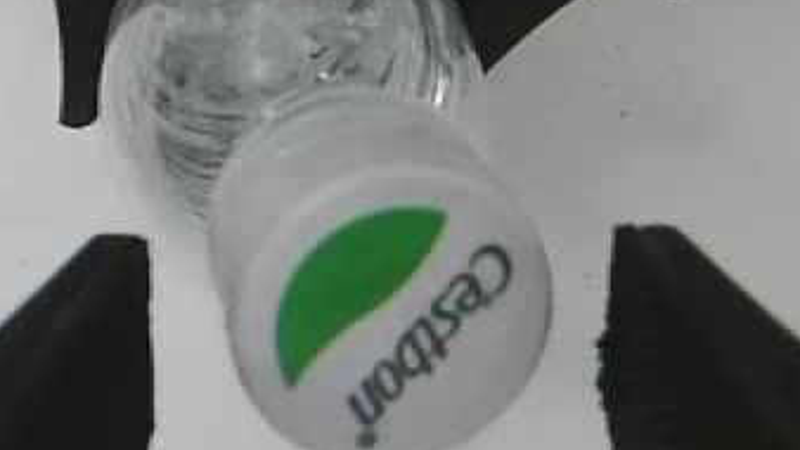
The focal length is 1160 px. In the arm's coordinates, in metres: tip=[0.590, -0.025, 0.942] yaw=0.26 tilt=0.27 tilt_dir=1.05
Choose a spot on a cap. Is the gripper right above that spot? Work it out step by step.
Cap: at (384, 311)
Where the gripper would land: (387, 321)
Error right in the picture ≈ 0.000 m
Error up in the picture ≈ 0.002 m
Picture right, in the arm's axes = (cos(yaw), sin(yaw)) = (cos(0.26), sin(0.26)) = (0.966, 0.257)
Picture up, in the arm's axes = (-sin(yaw), cos(yaw)) = (-0.257, 0.966)
Move = error right * picture right + error up * picture up = 0.000 * (0.966, 0.257) + 0.002 * (-0.257, 0.966) = (-0.001, 0.002) m
Target = tip + move = (0.590, -0.025) + (-0.001, 0.002) = (0.589, -0.023) m
Length of the move = sqrt((-0.001)^2 + 0.002^2) = 0.002 m
Lined up (within 0.02 m)? 0.002 < 0.02, so yes
